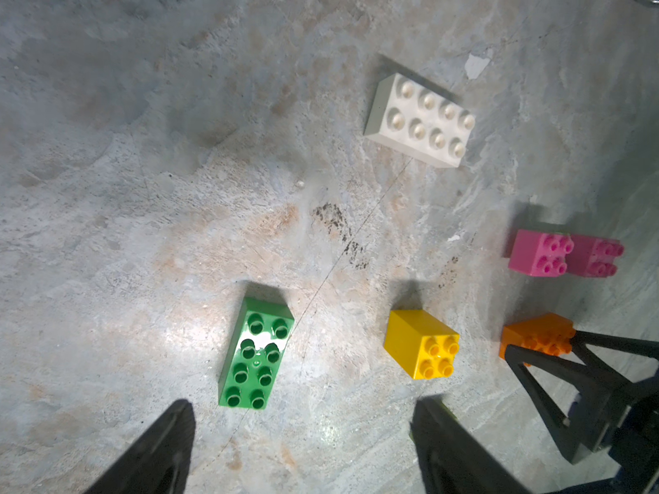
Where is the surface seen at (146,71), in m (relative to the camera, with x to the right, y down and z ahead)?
(-0.094, -0.085, 0.135)

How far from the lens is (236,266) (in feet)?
0.573

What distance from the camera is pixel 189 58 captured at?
5.55 inches

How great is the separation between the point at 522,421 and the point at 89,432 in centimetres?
41.2

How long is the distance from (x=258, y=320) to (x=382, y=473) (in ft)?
0.711

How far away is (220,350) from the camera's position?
0.183 meters

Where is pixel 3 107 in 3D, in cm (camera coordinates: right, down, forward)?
(-15.3, -6.2, 11.7)

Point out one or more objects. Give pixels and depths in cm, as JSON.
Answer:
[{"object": "dark green brick", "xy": [256, 355], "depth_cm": 17.2}]

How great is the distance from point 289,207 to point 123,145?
0.096 meters

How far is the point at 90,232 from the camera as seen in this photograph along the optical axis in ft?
0.458

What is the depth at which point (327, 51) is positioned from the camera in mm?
166

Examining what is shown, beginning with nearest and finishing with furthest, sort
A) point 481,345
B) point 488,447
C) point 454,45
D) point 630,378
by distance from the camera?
1. point 454,45
2. point 481,345
3. point 488,447
4. point 630,378

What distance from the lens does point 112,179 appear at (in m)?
0.139

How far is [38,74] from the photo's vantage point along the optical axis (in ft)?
0.392

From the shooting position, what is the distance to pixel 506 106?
8.78 inches

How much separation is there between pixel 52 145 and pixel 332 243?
16.2 cm

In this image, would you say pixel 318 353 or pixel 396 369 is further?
pixel 396 369

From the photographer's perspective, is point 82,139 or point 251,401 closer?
point 82,139
